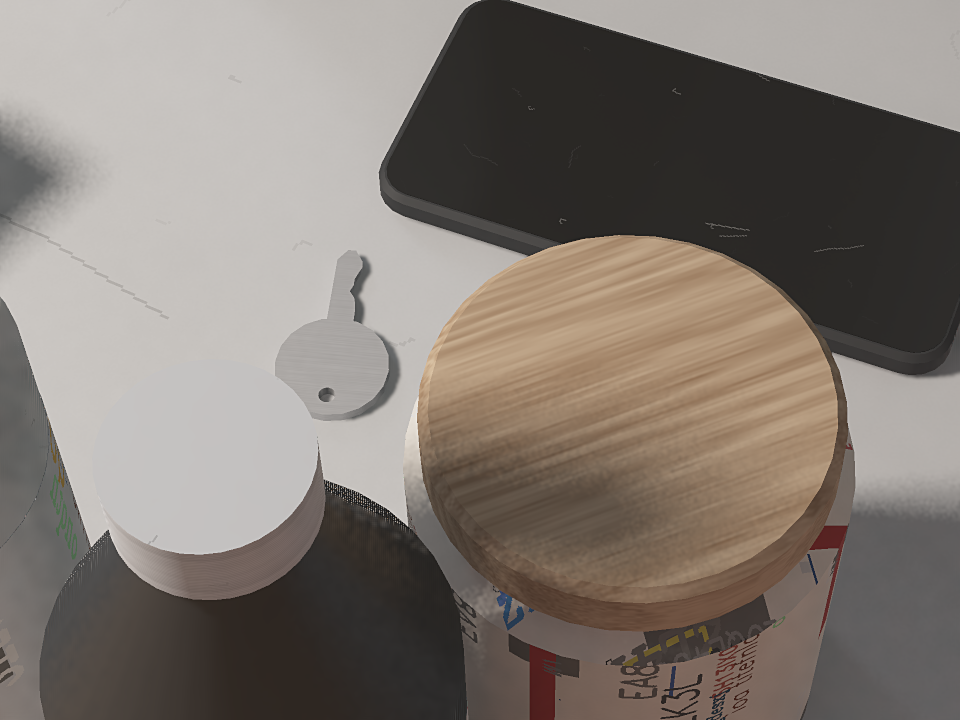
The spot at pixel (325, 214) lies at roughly 23.1 inches from the camera.
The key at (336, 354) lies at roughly 22.1 inches from the camera.
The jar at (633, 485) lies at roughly 16.4 inches from the camera.
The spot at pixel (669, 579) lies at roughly 16.1 inches from the camera.
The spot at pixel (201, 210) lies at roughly 23.1 inches from the camera.
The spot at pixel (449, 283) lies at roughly 22.6 inches from the camera.
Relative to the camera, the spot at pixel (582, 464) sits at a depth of 16.5 inches.
